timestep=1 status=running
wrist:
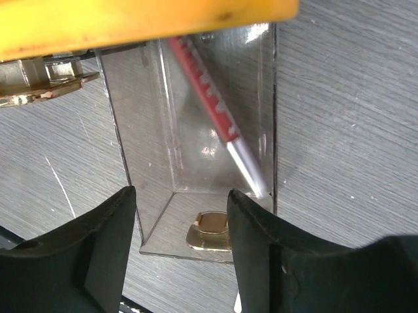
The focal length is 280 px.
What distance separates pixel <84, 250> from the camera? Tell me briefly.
Roughly 2.8 in from the viewpoint.
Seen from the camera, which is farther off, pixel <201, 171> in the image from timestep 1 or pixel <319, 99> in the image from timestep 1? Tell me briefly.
Pixel <201, 171> in the image from timestep 1 is further away.
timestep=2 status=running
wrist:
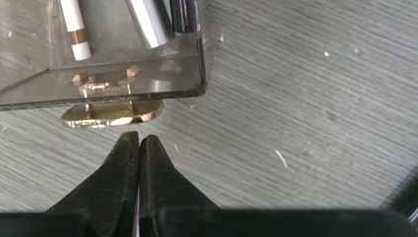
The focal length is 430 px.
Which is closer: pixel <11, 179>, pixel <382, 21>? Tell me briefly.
It's pixel <382, 21>.
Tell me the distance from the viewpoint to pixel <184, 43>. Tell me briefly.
It's 7.3 in away.
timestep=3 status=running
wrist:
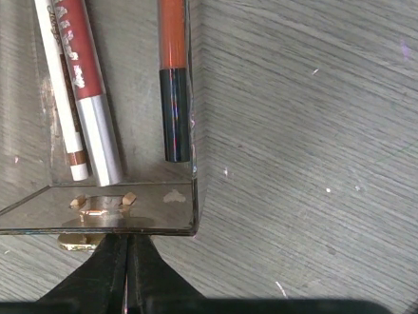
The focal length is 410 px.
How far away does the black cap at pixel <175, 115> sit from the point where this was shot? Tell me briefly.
Close to 6.8 in.
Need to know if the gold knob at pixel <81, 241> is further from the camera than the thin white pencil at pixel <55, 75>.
No.
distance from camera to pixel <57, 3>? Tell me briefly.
The depth is 6.7 in.
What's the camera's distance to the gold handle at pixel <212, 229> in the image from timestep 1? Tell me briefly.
The depth is 7.2 in.
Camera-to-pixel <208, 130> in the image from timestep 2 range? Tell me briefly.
7.9 in.
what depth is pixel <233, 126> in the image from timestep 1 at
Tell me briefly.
7.3 in.
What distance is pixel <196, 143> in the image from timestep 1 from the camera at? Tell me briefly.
I'd say 8.1 in.
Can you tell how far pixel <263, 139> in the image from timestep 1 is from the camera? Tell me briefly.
I'd estimate 7.7 in.
